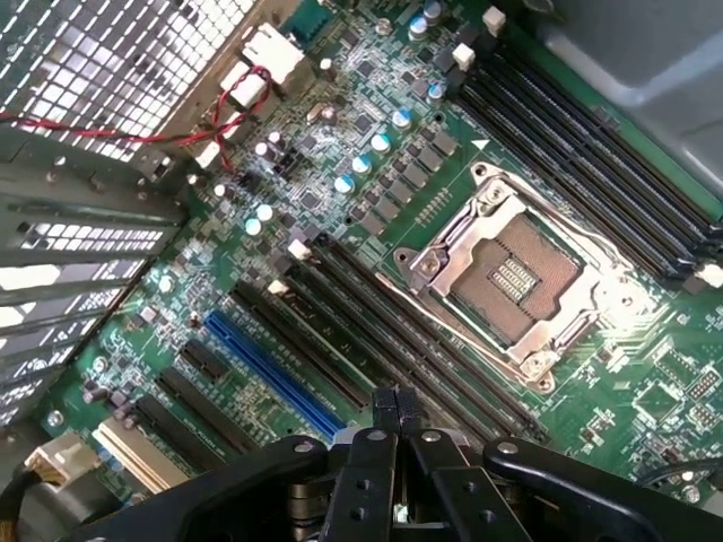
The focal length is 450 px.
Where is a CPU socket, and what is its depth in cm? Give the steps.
Pixel: (503, 273)
Endpoints: (449, 221), (578, 336)
Size in the image = √((578 − 449)² + (336 − 221)²) = 173 px
True size ≈ 8.1 cm
Depth = focal length × true size ÷ size in the image = 450 × 8.1 ÷ 173 = 21.1 cm
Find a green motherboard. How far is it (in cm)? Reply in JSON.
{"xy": [634, 401], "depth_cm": 21.3}
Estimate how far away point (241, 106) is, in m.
0.198
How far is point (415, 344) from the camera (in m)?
0.217
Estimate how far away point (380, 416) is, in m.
0.132
